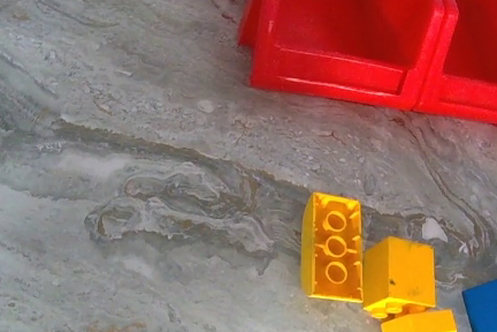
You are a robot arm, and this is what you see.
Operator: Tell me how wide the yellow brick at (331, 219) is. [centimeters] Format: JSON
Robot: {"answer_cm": 4}
